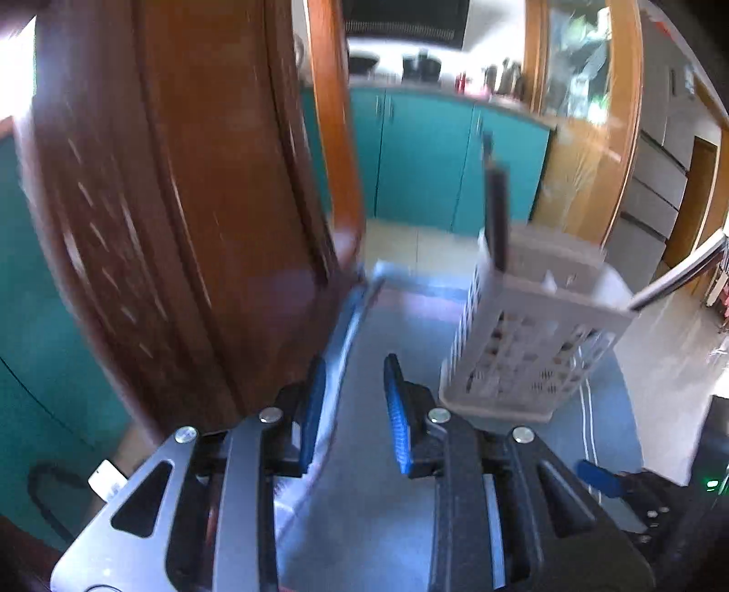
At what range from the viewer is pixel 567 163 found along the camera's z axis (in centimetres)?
87.1

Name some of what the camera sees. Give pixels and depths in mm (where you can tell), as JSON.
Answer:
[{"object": "white perforated utensil holder", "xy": [528, 337], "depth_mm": 188}, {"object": "dark utensil", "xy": [496, 213]}, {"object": "blue tablecloth", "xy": [377, 455], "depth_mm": 214}]

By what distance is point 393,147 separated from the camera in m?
1.21

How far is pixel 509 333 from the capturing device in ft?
0.63

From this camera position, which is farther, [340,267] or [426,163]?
[426,163]

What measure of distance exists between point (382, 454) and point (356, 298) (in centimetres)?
19.1

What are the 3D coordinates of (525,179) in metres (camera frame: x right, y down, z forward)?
(0.866, -0.575, 1.130)

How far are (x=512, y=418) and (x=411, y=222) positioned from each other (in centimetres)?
131.9

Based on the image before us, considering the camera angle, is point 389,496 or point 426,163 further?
point 426,163

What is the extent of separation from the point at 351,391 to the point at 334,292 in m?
0.10

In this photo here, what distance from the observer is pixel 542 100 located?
1.03 m

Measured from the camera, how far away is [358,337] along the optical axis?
303 millimetres

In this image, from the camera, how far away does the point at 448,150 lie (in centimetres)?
115.3

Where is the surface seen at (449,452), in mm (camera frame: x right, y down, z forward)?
(26, 41, 63)

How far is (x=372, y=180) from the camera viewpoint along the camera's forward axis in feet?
4.40

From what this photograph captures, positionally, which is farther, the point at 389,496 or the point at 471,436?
the point at 389,496

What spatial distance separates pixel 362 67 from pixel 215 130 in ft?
4.91

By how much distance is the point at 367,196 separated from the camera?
4.609 feet
